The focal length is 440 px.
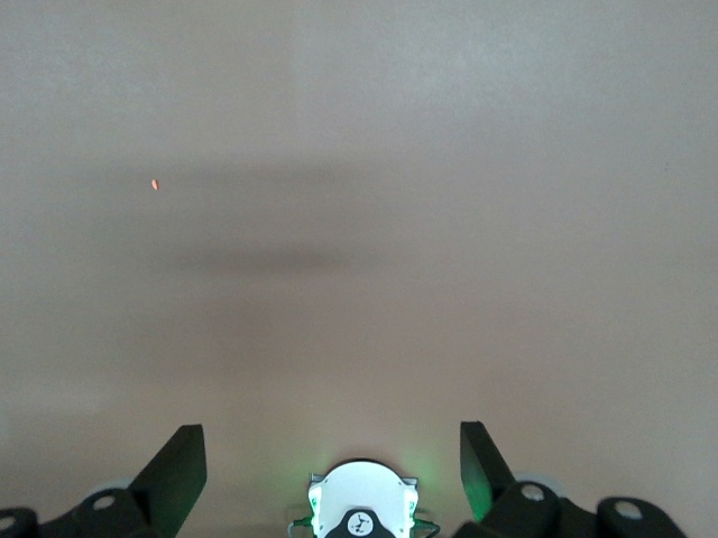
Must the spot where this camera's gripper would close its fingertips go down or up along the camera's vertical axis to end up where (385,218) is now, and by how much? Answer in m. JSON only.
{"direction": "up", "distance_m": 0.131}

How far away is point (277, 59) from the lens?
1.710 feet

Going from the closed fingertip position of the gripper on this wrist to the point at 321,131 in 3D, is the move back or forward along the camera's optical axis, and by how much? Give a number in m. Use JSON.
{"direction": "forward", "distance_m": 0.385}

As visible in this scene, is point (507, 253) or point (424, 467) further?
point (424, 467)

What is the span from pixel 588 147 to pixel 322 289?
1.296 ft

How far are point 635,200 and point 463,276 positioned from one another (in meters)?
0.240

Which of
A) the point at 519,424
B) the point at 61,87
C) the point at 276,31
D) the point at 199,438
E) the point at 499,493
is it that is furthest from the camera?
the point at 519,424

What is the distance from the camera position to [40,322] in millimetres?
664

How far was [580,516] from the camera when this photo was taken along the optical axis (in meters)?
0.103

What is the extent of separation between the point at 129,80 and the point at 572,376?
2.424 feet

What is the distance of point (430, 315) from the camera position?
631mm

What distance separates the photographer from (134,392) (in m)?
0.705

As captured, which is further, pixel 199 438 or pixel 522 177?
pixel 522 177

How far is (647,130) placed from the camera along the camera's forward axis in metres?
0.530

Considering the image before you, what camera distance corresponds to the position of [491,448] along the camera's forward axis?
0.129 m

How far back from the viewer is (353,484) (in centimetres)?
69.9

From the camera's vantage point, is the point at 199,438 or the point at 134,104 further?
the point at 134,104

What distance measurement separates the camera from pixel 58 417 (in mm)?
730

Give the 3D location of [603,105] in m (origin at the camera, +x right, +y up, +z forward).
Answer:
(0.293, 0.201, 0.523)

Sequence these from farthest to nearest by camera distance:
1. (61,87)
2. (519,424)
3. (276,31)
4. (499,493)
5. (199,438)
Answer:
(519,424)
(61,87)
(276,31)
(199,438)
(499,493)

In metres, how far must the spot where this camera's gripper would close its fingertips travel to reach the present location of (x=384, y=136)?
0.448

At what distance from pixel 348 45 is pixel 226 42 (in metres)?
0.147

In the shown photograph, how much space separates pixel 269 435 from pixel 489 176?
53.5cm

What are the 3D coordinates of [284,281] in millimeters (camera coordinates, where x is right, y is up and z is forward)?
(-111, -16, 623)

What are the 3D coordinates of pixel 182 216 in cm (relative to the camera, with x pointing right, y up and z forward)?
(-24.7, 7.4, 59.6)

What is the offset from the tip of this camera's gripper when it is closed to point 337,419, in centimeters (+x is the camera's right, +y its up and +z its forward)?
(-2.9, -18.3, 54.1)

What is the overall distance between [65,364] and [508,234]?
0.712m
